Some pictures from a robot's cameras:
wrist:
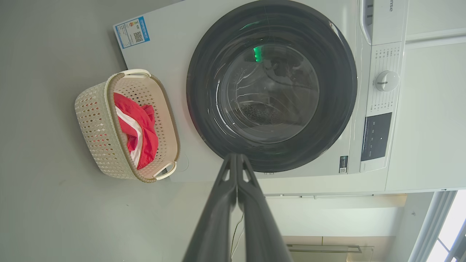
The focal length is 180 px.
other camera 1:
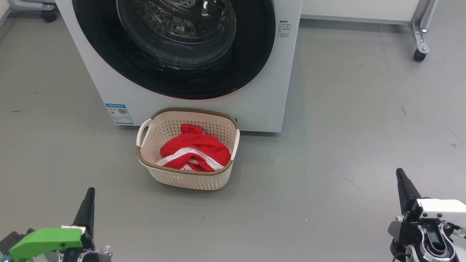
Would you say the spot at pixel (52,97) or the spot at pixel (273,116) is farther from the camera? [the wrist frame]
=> The spot at pixel (273,116) is more distant.
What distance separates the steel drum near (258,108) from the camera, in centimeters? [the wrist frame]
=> It's about 54.3 centimeters away.
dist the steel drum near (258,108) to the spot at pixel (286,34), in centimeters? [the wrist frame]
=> Around 20.9 centimeters.
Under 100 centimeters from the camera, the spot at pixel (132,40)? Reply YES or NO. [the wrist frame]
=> YES
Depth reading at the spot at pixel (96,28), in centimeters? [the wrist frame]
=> Close to 47.9 centimeters.
